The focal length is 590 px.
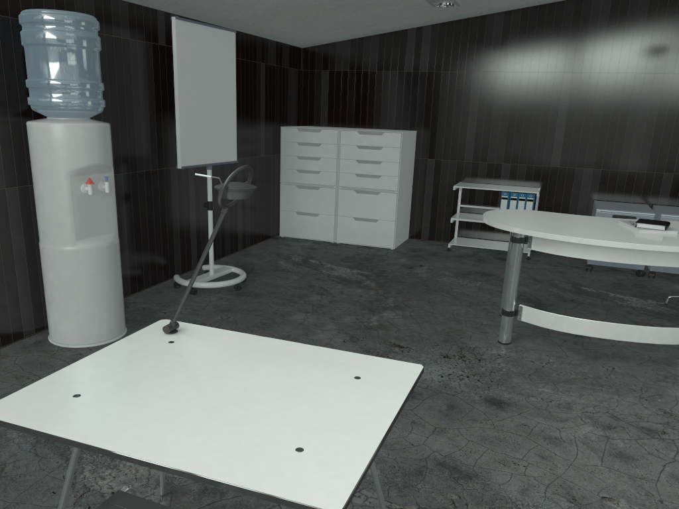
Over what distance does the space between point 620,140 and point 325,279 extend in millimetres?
3123

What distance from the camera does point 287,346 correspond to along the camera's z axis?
1783 mm

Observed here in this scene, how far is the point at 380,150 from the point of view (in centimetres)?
575

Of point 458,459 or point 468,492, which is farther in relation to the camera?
point 458,459

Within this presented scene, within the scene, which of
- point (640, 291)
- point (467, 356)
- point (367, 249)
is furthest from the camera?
point (367, 249)

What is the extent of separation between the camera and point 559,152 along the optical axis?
574cm

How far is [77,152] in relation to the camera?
3.05 meters

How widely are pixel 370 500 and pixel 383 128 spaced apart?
4.75 meters

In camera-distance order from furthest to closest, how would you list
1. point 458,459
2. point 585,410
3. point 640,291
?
point 640,291 > point 585,410 > point 458,459

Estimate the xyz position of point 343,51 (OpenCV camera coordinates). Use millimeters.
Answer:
(39, -2172, 6283)

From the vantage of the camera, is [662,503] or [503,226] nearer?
[662,503]

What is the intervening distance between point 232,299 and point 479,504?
100 inches

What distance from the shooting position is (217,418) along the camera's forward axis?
1.37m

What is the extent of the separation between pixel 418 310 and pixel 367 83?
3076 mm

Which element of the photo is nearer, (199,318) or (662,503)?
(662,503)

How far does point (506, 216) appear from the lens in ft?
12.1

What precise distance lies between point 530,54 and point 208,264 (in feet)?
11.9

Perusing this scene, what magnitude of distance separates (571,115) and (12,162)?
476 cm

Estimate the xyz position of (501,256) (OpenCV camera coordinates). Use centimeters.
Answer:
(161, 2, 583)

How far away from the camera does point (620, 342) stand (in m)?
3.68

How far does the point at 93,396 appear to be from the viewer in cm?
145

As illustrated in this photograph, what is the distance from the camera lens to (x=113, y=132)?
388cm

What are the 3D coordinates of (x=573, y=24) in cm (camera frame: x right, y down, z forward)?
(218, -214, 547)
